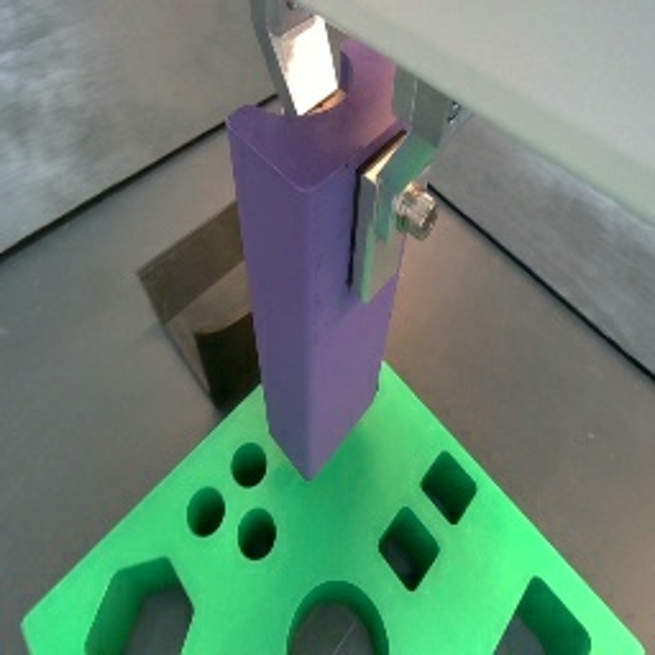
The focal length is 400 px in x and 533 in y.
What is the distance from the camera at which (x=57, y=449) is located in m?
0.29

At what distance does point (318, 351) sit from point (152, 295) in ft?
0.73

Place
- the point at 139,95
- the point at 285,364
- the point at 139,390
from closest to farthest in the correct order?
the point at 285,364, the point at 139,390, the point at 139,95

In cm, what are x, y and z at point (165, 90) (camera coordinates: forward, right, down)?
(43.7, -17.0, -19.8)

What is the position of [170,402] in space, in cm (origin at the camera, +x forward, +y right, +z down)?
(31.4, -11.7, 4.3)

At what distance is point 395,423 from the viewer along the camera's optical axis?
0.26 meters

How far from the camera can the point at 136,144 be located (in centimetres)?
43.0

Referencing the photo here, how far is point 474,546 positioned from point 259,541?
0.430 feet

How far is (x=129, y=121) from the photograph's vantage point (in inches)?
16.58

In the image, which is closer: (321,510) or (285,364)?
(285,364)

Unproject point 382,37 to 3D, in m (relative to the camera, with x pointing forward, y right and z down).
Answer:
(0.074, 0.012, -0.041)

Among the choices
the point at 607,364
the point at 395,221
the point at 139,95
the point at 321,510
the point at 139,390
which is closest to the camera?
the point at 395,221

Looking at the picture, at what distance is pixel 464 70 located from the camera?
0.07 metres

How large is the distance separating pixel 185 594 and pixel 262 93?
1.430ft

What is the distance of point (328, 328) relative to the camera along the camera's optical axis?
153 mm

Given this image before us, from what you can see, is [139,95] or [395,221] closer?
[395,221]

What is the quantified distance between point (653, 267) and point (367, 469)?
28.8 cm

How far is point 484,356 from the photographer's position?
0.34 m

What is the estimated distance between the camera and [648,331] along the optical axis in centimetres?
33.7

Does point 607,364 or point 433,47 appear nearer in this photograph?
point 433,47

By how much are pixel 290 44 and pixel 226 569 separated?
193 mm

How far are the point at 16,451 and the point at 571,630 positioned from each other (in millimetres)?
372

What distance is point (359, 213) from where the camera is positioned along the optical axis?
0.12 metres
